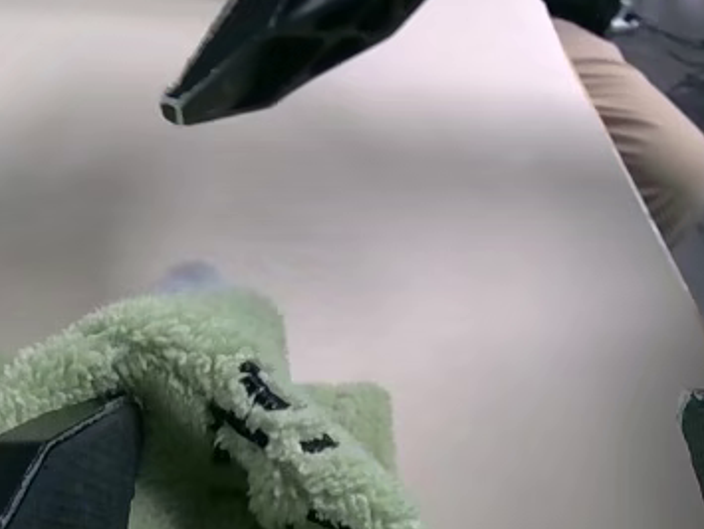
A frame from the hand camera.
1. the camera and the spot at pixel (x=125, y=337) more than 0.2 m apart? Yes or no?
No
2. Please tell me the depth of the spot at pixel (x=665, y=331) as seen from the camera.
23.0 cm
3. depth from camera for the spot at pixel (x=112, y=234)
22.5 cm
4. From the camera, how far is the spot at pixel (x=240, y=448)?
8.9 cm
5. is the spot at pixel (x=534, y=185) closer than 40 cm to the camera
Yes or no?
Yes
